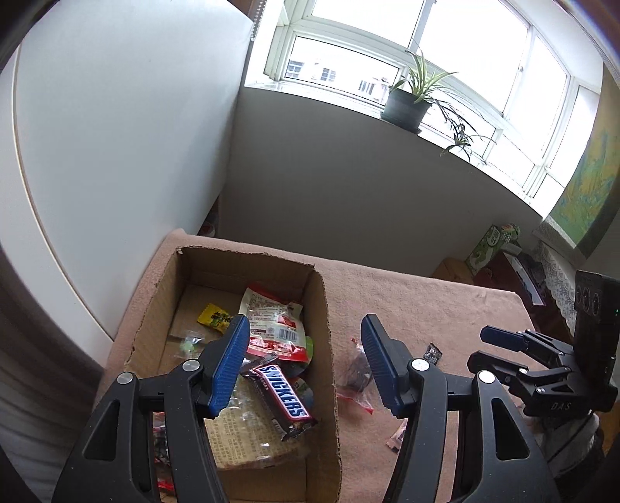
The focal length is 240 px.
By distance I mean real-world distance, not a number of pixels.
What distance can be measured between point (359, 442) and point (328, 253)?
0.79 meters

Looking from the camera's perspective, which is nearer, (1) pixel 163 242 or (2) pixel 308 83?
(1) pixel 163 242

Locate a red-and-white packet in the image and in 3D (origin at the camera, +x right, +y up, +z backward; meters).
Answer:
[271,321], at (-0.035, -0.066, -0.238)

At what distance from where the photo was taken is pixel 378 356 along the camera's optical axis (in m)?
0.09

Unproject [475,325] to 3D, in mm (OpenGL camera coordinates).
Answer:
(319, -129, -352)

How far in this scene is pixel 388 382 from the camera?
0.238ft

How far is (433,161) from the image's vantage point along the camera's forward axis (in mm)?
672

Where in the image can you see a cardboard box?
[328, 310]

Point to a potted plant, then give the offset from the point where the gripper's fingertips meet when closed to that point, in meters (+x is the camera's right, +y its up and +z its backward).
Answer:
(407, 106), offset (0.304, 0.484, -0.430)

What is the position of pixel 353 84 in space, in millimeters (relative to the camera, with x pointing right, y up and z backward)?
(283, 1020, -1116)

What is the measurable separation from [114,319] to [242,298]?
0.537 ft

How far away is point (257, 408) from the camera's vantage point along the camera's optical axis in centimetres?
16.2

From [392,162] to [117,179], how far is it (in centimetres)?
72.6

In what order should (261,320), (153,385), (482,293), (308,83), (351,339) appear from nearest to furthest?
(153,385) → (261,320) → (351,339) → (482,293) → (308,83)

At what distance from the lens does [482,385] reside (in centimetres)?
5.6

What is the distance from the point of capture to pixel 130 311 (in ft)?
0.75

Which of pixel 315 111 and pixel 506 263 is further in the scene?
pixel 506 263

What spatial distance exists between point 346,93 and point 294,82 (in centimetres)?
31.1

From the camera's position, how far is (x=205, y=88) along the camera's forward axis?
32.2 cm

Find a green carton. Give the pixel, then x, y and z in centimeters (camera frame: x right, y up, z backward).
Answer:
(484, 248), at (82.8, 4.3, -87.5)

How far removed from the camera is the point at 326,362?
0.20 metres
